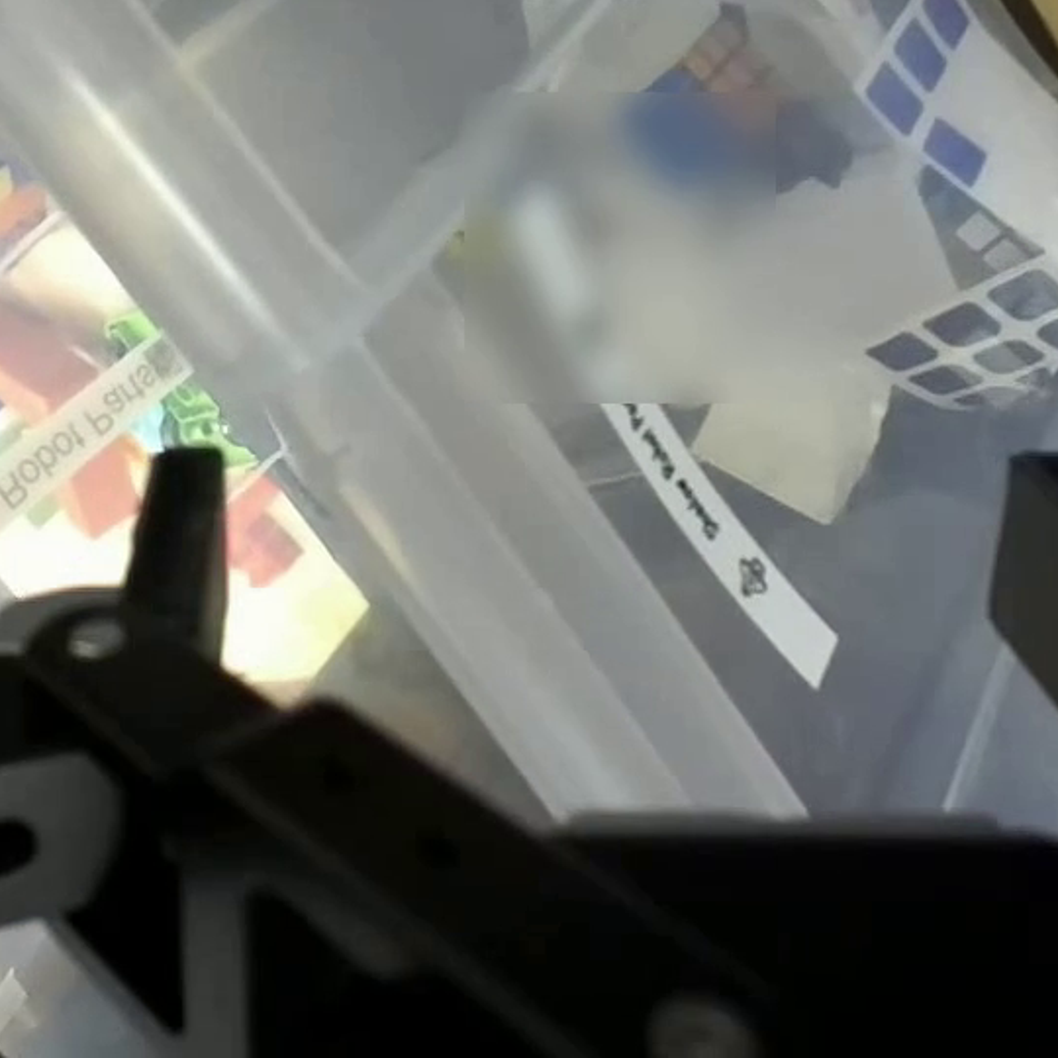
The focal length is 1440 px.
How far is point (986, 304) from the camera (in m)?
0.319
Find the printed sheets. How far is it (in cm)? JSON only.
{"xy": [917, 89], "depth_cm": 34.0}
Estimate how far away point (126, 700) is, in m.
0.107
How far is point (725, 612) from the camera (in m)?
0.223
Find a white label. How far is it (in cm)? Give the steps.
Location: (741, 557)
Endpoints: (620, 406), (826, 670)
Span in pixels = sqrt((826 - 620)^2 + (670 - 406)^2) = 335 px
Real span: about 5.6 cm
Distance = focal length * real span / span in pixels = 1440 * 5.6 / 335 = 24.1 cm
